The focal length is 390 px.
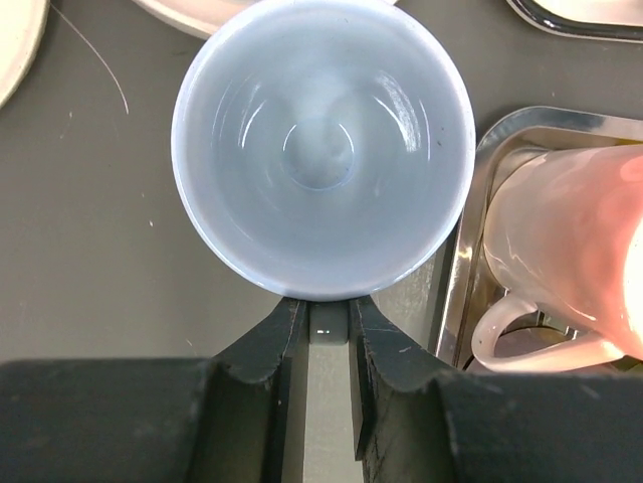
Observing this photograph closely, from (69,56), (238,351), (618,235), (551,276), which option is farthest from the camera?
(69,56)

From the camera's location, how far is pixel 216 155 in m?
0.117

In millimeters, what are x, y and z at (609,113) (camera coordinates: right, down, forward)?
(153, -70, 210)

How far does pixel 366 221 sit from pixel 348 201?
0.017 metres

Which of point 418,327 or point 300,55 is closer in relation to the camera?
point 300,55

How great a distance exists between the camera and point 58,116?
190 mm

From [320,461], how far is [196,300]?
12.5cm

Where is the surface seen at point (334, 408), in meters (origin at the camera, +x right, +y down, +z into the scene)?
(0.004, 0.098, 0.232)

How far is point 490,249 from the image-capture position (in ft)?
0.700

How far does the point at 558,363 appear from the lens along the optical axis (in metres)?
0.164

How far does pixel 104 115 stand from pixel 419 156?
0.517 feet

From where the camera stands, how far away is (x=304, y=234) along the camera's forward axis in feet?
0.461

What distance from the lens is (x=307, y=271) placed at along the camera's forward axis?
0.126 metres

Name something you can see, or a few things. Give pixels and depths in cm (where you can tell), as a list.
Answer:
- pink mug (573, 231): 15.0 cm
- tray (474, 191)
- table (90, 231): 20.2 cm
- pale blue mug (322, 151): 15.9 cm

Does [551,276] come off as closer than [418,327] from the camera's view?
Yes

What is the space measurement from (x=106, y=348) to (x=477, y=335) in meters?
0.203

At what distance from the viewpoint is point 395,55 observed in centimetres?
11.1

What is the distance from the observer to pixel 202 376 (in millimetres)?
35
